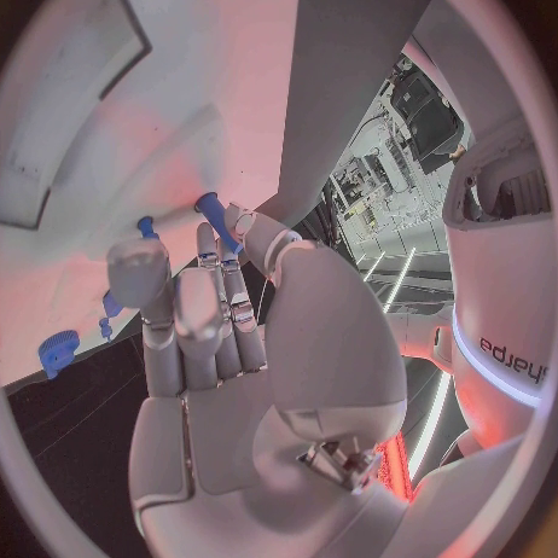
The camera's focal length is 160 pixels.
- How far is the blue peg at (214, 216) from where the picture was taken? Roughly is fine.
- 115 millimetres
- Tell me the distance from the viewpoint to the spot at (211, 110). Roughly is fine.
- 61 millimetres
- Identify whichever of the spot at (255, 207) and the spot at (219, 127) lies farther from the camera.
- the spot at (255, 207)
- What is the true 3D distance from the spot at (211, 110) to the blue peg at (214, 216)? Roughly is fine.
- 64 millimetres
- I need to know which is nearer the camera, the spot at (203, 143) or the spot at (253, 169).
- the spot at (203, 143)
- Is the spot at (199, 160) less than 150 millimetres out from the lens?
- yes
